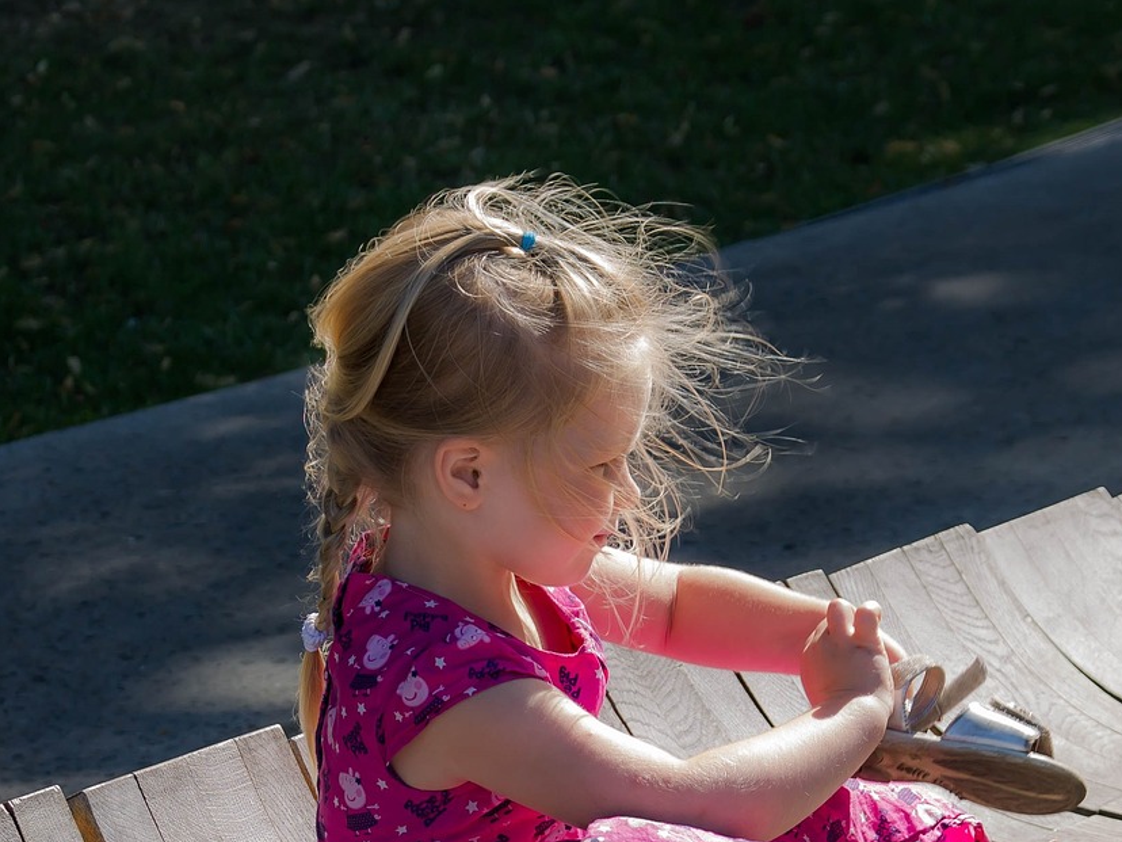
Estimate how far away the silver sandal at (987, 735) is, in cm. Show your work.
Edge pixels: (878, 743), (1086, 794)
Actual span ≈ 23.8 cm
Span in the image = sqrt((1086 - 878)^2 + (794 - 743)^2) = 214 px
Focal length ≈ 2310 px
Depth = focal length * actual span / span in the image = 2310 * 23.8 / 214 = 256.9 cm
